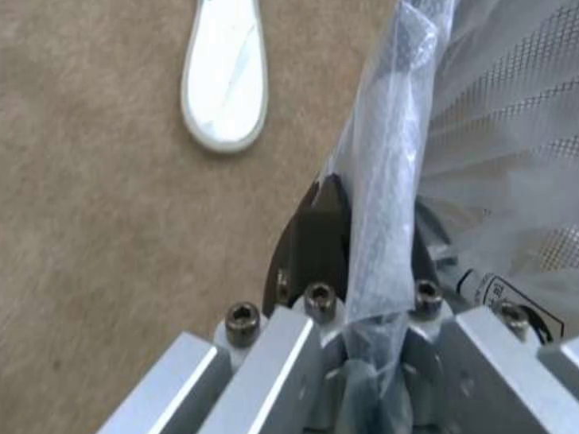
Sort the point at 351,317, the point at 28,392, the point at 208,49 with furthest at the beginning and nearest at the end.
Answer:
the point at 208,49, the point at 28,392, the point at 351,317

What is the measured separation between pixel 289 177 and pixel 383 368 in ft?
1.346

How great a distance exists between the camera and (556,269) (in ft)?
0.702

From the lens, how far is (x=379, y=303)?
96 millimetres

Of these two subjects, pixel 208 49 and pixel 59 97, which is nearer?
pixel 59 97

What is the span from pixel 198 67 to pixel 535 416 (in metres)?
0.491

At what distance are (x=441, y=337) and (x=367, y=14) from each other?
61.4cm

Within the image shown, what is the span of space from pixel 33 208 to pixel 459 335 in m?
0.448

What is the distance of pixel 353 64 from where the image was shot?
59.0 cm

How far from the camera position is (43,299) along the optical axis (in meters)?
0.389

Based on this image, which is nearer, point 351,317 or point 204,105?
point 351,317

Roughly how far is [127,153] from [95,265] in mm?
105

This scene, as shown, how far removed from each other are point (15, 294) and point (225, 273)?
0.659 feet

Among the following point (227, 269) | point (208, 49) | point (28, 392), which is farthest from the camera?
point (208, 49)

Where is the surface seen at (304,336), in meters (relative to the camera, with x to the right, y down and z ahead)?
(0.003, 0.020, 0.085)

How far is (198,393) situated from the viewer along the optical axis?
0.079m

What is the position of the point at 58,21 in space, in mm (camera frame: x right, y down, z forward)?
(-285, -181, 485)

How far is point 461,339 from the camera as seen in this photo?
8.4 centimetres

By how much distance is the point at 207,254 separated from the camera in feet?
1.459

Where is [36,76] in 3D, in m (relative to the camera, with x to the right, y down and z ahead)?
(-0.292, -0.122, 0.457)

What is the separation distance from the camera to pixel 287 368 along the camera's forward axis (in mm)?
78

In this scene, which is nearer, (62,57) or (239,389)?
(239,389)

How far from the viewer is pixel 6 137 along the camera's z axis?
427 mm
